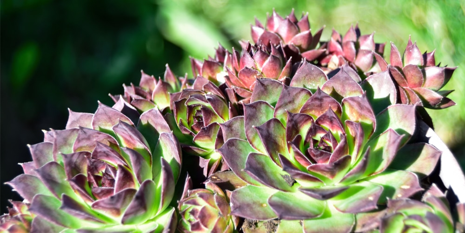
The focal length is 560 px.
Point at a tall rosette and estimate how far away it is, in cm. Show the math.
Pixel: (289, 35)
Opposite edges: (251, 26), (324, 49)
Apparent span = sqrt((324 - 251)**2 + (49 - 26)**2) = 77 px
Physical span ~ 3.2 cm
Depth = focal length * physical span / apparent span = 560 * 3.2 / 77 = 23.3 cm
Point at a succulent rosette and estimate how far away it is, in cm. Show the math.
Pixel: (202, 121)
Opposite edges: (198, 76), (206, 176)
Apparent span = sqrt((206 - 198)**2 + (176 - 76)**2) = 100 px
Physical span ~ 3.6 cm
Depth = focal length * physical span / apparent span = 560 * 3.6 / 100 = 20.2 cm
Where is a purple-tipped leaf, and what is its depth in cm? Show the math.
Pixel: (142, 204)
Opposite edges: (130, 223), (154, 183)
Apparent span = sqrt((154 - 130)**2 + (223 - 183)**2) = 47 px
Physical span ~ 1.5 cm
Depth = focal length * physical span / apparent span = 560 * 1.5 / 47 = 17.9 cm
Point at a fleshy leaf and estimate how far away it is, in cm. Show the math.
Pixel: (54, 212)
Opposite edges: (32, 201), (101, 225)
Apparent span = sqrt((101 - 32)**2 + (225 - 201)**2) = 73 px
Physical span ~ 2.4 cm
Depth = focal length * physical span / apparent span = 560 * 2.4 / 73 = 18.4 cm
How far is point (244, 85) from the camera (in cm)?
20.9
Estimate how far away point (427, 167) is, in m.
0.180
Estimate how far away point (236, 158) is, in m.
0.182
